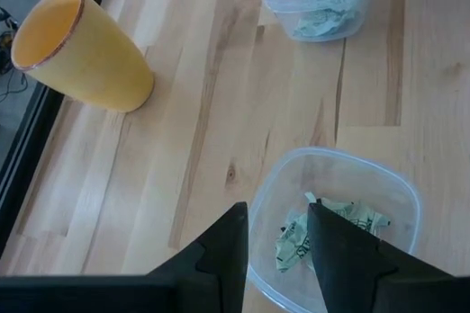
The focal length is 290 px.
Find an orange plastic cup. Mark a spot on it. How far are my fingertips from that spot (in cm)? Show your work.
Where the fingertips would meet: pixel (279, 215), depth ~ 11.0 cm
Orange plastic cup: pixel (74, 50), depth ~ 23.1 cm
Forward = object depth - fingertip depth = 23.1 - 11.0 = 12.1 cm
Right of the fingertips ~ -15.3 cm
Down from the fingertips ~ -11.0 cm
Distance = sqrt(forward**2 + right**2 + down**2) = sqrt(12.1**2 + (-15.3)**2 + (-11.0)**2) = 22.4 cm
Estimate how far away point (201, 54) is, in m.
0.307
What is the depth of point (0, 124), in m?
2.228
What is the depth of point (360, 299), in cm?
6.5
